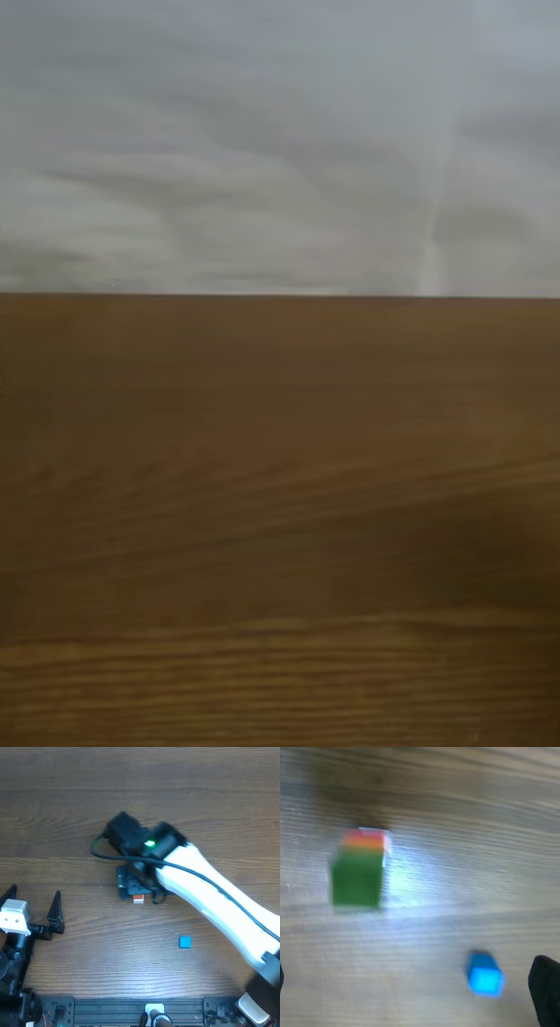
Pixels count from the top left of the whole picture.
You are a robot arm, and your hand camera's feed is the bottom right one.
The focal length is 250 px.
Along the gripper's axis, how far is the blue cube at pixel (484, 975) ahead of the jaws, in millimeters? That'd be 94 mm.
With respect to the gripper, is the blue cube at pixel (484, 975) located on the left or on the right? Should be right.
